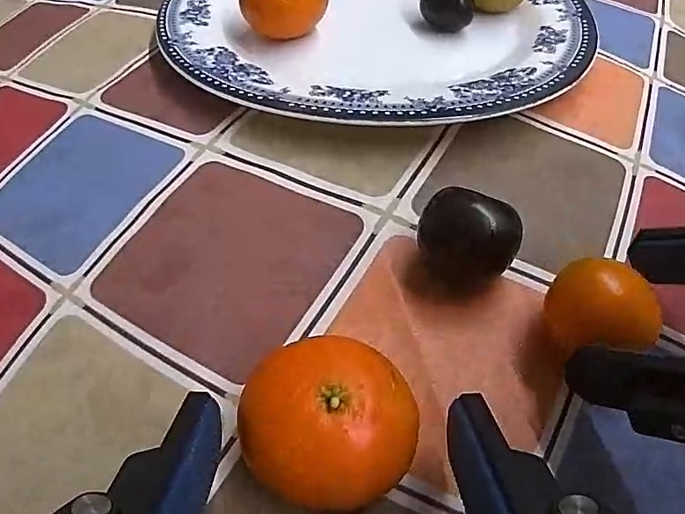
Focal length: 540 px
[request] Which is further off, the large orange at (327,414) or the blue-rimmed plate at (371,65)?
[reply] The blue-rimmed plate.
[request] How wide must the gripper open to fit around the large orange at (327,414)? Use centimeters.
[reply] 3.9 centimeters.
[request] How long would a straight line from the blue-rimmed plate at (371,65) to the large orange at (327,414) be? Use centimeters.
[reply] 16.2 centimeters.
